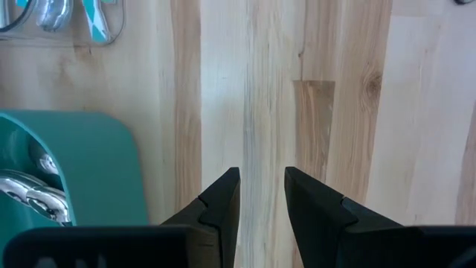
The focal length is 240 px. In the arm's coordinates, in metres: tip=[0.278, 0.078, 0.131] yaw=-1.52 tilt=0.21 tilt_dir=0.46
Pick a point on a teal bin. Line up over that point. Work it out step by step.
Teal bin: at (86, 141)
Going straight down, the gripper lands at: (262, 134)
Offset right in the image ≈ -0.126 m
Offset up in the image ≈ 0.007 m (measured in the arm's xy plane; from this camera angle, the point appears below the landing spot)
Image right, in the arm's axes = (cos(yaw), sin(yaw)) = (cos(-1.52), sin(-1.52)) = (0.051, -0.999)
Image up, in the arm's axes = (-sin(yaw), cos(yaw)) = (0.999, 0.051)
Move = offset right × image right + offset up × image up = -0.126 × (0.051, -0.999) + 0.007 × (0.999, 0.051) = (0.001, 0.126) m
Target = tip + move = (0.278, 0.078) + (0.001, 0.126) = (0.279, 0.204) m
Length of the move = √(0.001² + 0.126²) = 0.126 m
Lined up before the move (within 0.02 m)? 0.126 ≥ 0.02, so no
